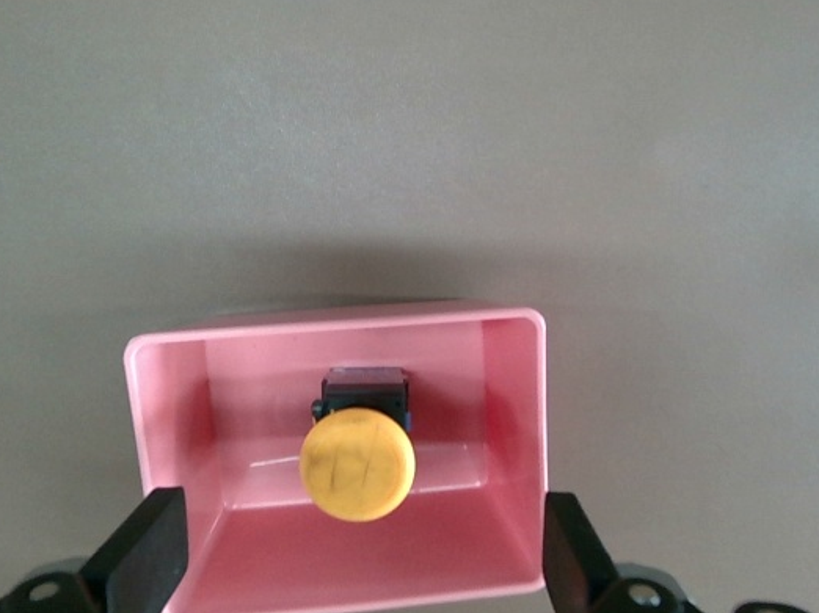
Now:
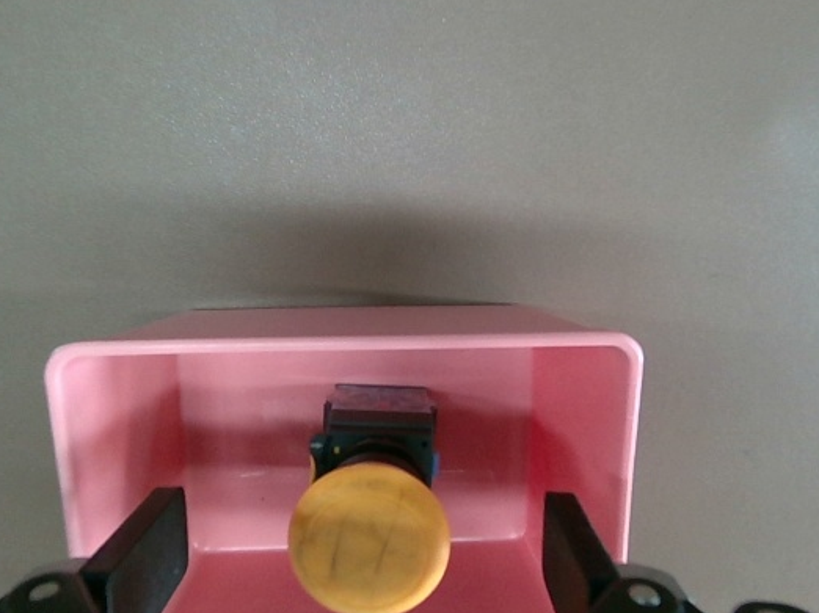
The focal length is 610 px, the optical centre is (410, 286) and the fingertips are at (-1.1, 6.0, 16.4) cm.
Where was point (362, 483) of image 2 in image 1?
[349, 420]
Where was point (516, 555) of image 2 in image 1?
[482, 498]
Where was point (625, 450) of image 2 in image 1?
[539, 395]
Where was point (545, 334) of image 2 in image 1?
[476, 311]
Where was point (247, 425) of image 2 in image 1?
[263, 406]
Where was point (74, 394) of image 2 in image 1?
[143, 375]
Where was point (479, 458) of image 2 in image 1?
[448, 424]
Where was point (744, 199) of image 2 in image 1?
[640, 208]
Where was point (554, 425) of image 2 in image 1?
[498, 389]
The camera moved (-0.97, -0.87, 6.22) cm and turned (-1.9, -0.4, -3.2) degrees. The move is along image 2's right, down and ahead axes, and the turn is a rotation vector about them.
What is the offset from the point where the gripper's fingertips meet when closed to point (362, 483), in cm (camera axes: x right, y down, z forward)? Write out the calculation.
Same point in image 1: (349, 420)
Lens distortion: small
With the camera's turn undone = (349, 420) rotated by (1.9, 0.4, 3.2) degrees = (347, 395)
Parallax in y = 395 - 483 = -88 px
Pixels from centre = 395 - 286 = 109 px
Depth = (focal length × move down - pixels from centre × move ahead) / parallax = (610 × (-0.87) - 109 × 6.22) / (-88) = (-530.7 - 677.98) / (-88) = -1208.68 / (-88) = 13.7 cm
Right of the camera = (x - centre x) × depth / focal length = (362 - 410) × 13.7 / 610 = -1.1 cm
Down from the camera = (y - centre y) × depth / focal length = (483 - 286) × 13.7 / 610 = 4.4 cm
From the fingertips = (right, down, depth) - fingertips = (-1.1, 4.4, 13.7) - (-1.1, 6.0, 16.4) = (0.0, -1.6, -2.7) cm
Is that point where the fingertips would close? maybe
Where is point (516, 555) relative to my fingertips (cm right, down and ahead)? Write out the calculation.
Same point in image 1: (482, 498)
Lens distortion: small
With the camera's turn undone = (482, 498) rotated by (1.9, 0.4, 3.2) degrees = (474, 479)
Parallax in y = 479 - 555 = -76 px
Pixels from centre = 479 - 286 = 193 px
Depth = (focal length × move down - pixels from centre × move ahead) / parallax = (610 × (-0.87) - 193 × 6.22) / (-76) = (-530.7 - 1200.46) / (-76) = -1731.16 / (-76) = 22.8 cm
Right of the camera ≈ 4.0 cm
Down from the camera ≈ 10.2 cm
From the fingertips = (right, down, depth) - fingertips = (4.0, 10.2, 22.8) - (-1.1, 6.0, 16.4) = (5.1, 4.2, 6.4) cm
Is that point where the fingertips would close? no
